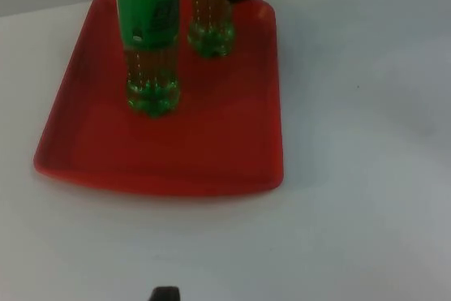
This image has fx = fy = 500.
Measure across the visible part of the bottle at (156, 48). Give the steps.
Physical span ≈ 5.4 cm
Edges: (123, 48), (177, 48)
Apparent span = 177 - 123 = 54 px
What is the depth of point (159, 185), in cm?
47.4
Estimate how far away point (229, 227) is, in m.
0.475
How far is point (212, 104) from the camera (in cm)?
58.5
